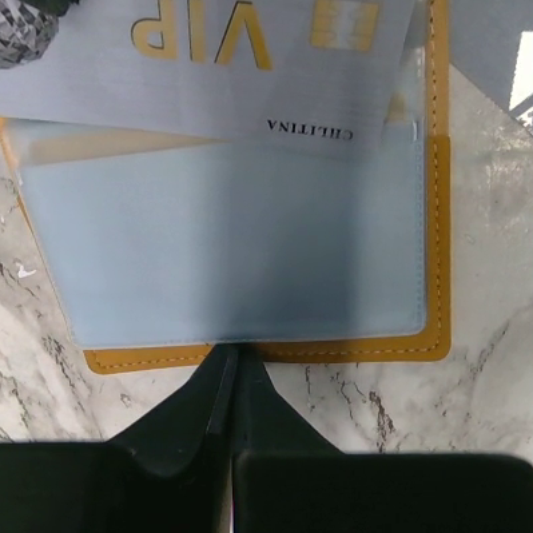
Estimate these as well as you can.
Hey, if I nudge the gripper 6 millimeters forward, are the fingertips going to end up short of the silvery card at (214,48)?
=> Yes
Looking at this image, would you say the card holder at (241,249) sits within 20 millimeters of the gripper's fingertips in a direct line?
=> No
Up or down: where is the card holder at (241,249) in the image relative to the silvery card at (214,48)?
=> Down
